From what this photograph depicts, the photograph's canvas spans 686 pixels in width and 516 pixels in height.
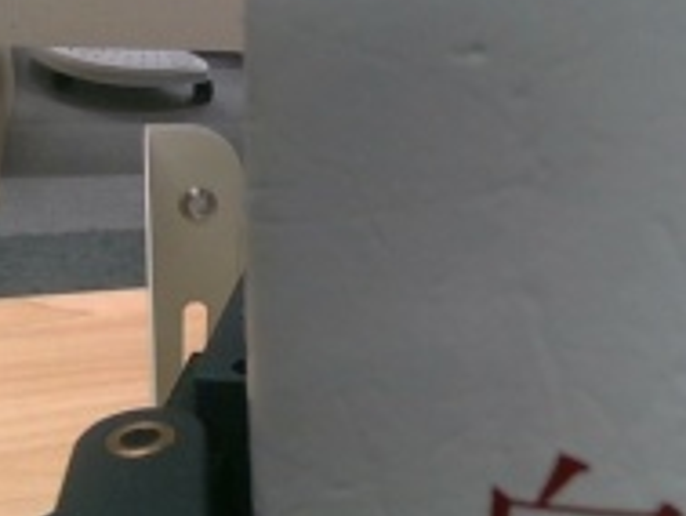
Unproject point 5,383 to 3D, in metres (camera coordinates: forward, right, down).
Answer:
(0.347, -0.146, 0.054)

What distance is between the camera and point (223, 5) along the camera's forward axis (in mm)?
1472

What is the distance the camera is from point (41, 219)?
1.55m

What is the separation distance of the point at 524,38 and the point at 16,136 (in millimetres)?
1934

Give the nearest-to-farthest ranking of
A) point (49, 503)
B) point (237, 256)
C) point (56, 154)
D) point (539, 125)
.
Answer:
point (539, 125), point (237, 256), point (49, 503), point (56, 154)

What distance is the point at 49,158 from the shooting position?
68.92 inches

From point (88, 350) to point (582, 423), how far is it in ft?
1.13

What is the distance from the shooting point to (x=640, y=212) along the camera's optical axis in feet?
0.16

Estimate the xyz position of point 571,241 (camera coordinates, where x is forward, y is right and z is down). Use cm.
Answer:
(5.1, 1.5, -0.1)

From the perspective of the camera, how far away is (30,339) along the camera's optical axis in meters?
0.37

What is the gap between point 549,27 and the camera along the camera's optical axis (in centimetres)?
4.8

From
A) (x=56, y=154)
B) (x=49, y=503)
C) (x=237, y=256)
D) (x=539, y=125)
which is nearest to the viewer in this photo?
(x=539, y=125)

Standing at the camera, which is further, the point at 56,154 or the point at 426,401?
the point at 56,154

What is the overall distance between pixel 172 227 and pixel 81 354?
0.19 meters

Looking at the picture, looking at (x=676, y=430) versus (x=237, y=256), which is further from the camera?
(x=237, y=256)

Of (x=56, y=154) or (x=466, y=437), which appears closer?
(x=466, y=437)

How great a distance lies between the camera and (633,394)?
0.05 metres

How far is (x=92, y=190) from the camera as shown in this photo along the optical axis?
1657mm

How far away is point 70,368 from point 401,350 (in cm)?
33.0

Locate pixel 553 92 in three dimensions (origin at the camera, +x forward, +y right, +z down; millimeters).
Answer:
(49, 13, -10)

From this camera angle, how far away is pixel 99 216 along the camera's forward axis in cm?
158.3

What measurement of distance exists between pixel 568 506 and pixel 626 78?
0.101 feet
